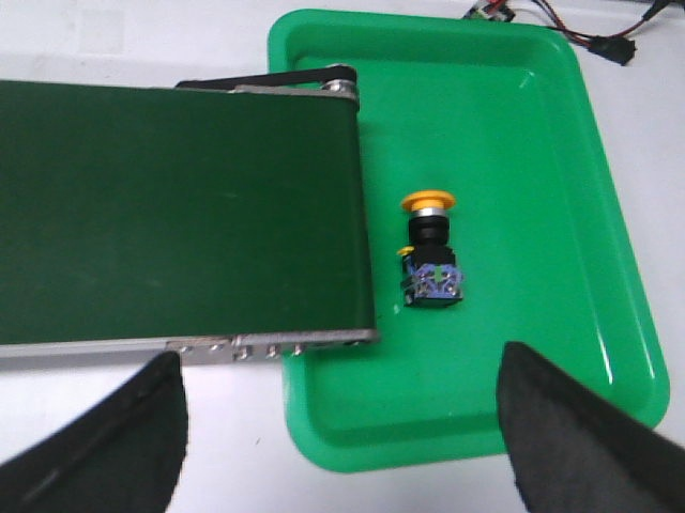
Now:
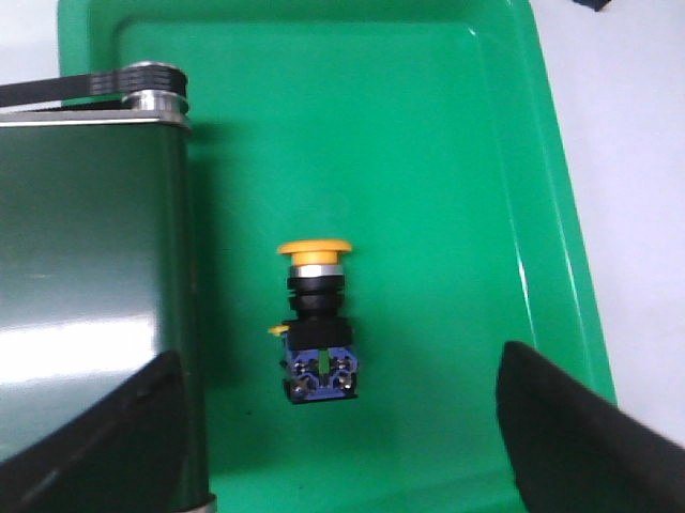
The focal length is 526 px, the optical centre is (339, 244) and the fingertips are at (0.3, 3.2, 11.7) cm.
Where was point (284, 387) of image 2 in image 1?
[407, 297]
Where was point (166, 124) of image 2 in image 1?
[347, 99]
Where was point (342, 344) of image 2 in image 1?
[451, 262]
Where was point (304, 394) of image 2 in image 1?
[424, 295]
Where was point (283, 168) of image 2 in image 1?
[405, 153]
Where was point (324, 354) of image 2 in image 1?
[438, 268]
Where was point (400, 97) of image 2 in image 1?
[483, 113]
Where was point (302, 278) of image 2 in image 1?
[421, 217]
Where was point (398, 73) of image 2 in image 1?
[480, 97]
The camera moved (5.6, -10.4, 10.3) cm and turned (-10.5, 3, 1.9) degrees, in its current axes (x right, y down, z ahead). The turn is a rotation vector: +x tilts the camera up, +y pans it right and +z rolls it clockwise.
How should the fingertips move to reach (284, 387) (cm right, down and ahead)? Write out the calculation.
Match in image 1: (407, 297)
Lens distortion: small
Corrected for the turn = (407, 297) rotated by (10.5, -3, -1.9) degrees = (379, 198)
Shift in y = 198 - 387 = -189 px
Pixels from centre = 198 - 244 = -46 px
Depth = (focal length · move down - pixels from centre · move ahead) / shift = (526 · (-10.4) - (-46) · 10.3) / (-189) = (-5470.4 - (-473.8)) / (-189) = -4996.6 / (-189) = 26.4 cm
Right of the camera = (x - centre x) · depth / focal length = (284 - 339) · 26.4 / 526 = -2.8 cm
Down from the camera = (y - centre y) · depth / focal length = (387 - 244) · 26.4 / 526 = 7.2 cm
Offset = (right, down, depth) - fingertips = (-2.8, 7.2, 26.4) - (0.3, 3.2, 11.7) = (-3.1, 4.0, 14.7) cm
Between the fingers? no
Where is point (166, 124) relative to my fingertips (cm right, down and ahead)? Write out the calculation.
Match in image 1: (347, 99)
Lens distortion: small
Corrected for the turn = (347, 99) rotated by (10.5, -3, -1.9) degrees = (312, -11)
Shift in x = 312 - 166 = 146 px
Pixels from centre = 312 - 339 = -27 px
Depth = (focal length · move right - pixels from centre · move ahead) / shift = (526 · 5.6 - (-27) · 10.3) / 146 = (2945.6 - (-278.1)) / 146 = 3223.7 / 146 = 22.1 cm
Right of the camera = (x - centre x) · depth / focal length = (166 - 339) · 22.1 / 526 = -7.3 cm
Down from the camera = (y - centre y) · depth / focal length = (124 - 244) · 22.1 / 526 = -5.0 cm
Offset = (right, down, depth) - fingertips = (-7.3, -5.0, 22.1) - (0.3, 3.2, 11.7) = (-7.6, -8.2, 10.4) cm
Between the fingers? no
